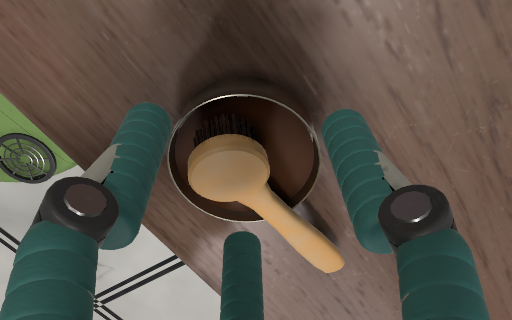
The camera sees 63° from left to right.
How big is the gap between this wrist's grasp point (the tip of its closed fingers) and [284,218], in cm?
10.3

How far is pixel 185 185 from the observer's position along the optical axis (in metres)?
0.241

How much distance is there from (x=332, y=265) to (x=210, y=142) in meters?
0.134

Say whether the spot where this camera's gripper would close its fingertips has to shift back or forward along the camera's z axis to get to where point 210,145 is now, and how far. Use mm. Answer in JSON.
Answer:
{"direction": "forward", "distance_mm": 58}

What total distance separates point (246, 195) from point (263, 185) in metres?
0.010

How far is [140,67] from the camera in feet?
0.733

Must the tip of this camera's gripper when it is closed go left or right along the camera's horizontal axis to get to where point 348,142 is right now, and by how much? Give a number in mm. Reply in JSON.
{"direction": "right", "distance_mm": 28}

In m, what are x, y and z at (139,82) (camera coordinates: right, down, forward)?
(-0.063, -0.042, 0.228)

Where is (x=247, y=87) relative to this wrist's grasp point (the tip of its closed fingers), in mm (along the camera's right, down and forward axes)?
(-1, -46, 81)

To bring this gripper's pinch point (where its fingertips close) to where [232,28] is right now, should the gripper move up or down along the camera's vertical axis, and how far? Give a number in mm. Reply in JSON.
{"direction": "up", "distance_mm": 75}

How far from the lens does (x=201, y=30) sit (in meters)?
0.212

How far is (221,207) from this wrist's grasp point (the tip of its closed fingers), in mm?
122

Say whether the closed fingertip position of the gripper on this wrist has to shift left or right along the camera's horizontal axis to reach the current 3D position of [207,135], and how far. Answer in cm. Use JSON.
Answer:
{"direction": "left", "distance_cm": 2.0}

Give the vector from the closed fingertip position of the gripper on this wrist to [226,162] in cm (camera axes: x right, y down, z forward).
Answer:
(-1.0, -0.8, 6.0)

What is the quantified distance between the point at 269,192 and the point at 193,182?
4.0cm

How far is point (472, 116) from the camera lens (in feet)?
0.771

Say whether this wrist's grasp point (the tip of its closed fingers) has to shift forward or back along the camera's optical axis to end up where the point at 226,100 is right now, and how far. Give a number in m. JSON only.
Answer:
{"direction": "forward", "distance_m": 0.081}

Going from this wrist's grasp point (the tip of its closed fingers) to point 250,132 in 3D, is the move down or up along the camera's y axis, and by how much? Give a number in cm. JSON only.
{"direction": "up", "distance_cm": 2.3}

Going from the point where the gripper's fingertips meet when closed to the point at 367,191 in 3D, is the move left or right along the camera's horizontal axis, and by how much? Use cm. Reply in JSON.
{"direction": "right", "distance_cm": 2.8}

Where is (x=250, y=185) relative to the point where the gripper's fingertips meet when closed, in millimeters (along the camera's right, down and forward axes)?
(1, 3, 74)
